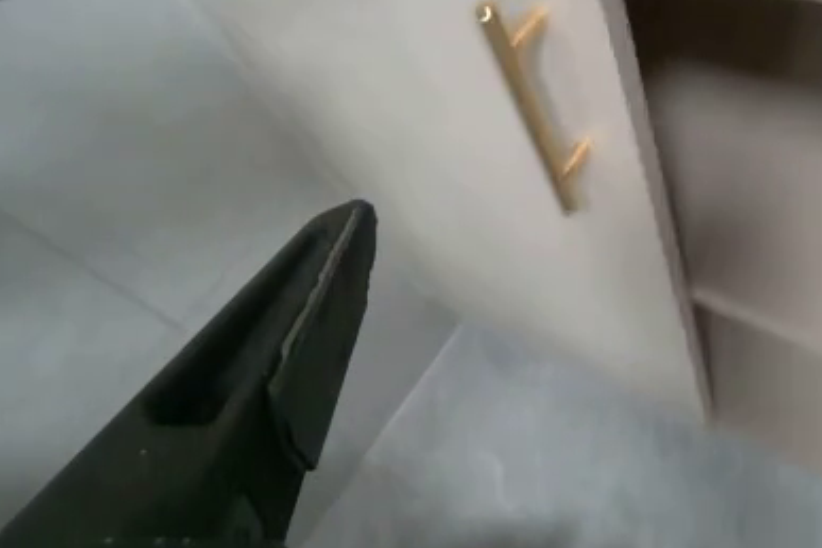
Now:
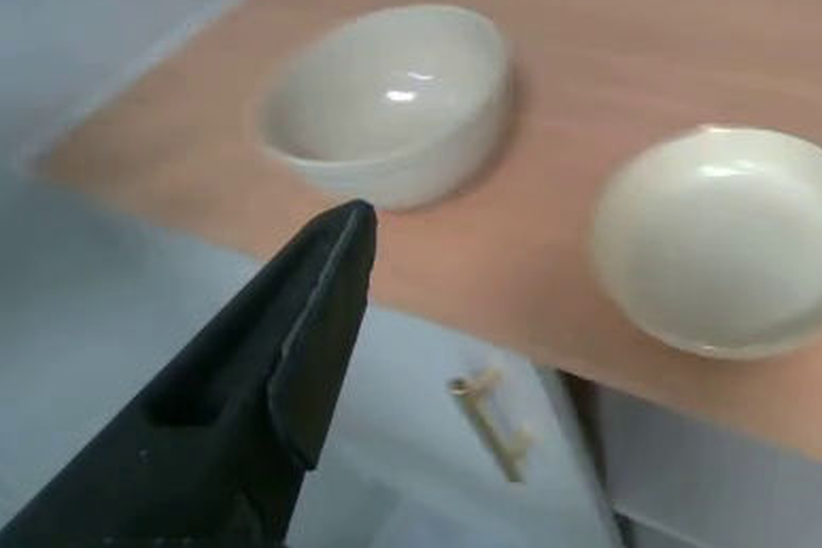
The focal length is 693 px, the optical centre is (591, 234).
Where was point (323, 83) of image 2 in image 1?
out of view
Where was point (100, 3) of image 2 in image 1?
out of view
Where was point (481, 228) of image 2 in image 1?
out of view
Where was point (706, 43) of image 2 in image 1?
out of view
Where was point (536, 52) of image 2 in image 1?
out of view
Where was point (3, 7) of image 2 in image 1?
out of view
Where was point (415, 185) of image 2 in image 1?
out of view
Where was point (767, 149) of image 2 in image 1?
out of view
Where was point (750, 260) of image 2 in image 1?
out of view
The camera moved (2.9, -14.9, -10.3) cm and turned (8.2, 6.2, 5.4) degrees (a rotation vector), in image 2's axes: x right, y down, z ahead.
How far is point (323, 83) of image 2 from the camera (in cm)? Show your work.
Match in image 1: out of view, so can't triangulate
Depth by eye ≈ 44.5 cm
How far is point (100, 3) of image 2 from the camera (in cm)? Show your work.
Match in image 1: out of view, so can't triangulate
Depth by eye ≈ 58.0 cm
